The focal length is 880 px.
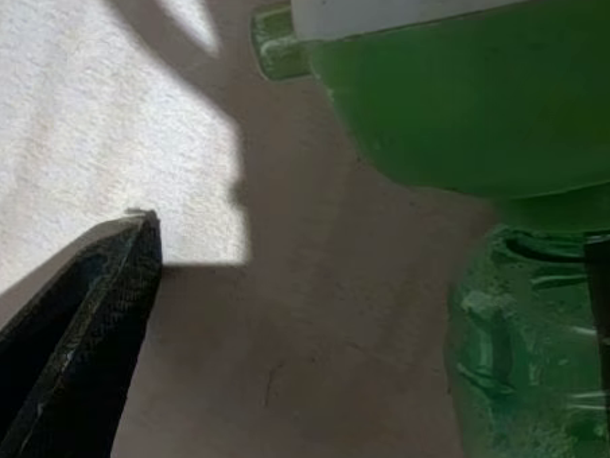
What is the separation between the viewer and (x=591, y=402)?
92mm

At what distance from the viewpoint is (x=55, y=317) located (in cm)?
10.3

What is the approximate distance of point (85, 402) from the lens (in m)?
0.099

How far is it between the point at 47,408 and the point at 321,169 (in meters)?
0.052

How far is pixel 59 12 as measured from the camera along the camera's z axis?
4.78 inches

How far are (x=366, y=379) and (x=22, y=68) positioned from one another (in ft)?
0.210

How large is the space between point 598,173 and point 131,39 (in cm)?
6.7

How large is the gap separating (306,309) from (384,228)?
1.7cm

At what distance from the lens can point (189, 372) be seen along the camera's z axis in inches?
5.21

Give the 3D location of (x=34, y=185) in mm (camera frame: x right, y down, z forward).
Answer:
(-37, -6, 127)

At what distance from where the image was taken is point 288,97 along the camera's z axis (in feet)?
0.399

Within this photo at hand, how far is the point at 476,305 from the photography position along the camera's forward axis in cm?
9.5

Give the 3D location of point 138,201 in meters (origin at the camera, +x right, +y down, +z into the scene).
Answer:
(-0.023, -0.004, 0.127)

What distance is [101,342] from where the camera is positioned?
104 mm

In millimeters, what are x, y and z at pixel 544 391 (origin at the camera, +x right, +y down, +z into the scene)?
(27, 18, 95)

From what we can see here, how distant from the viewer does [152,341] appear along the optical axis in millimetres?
132
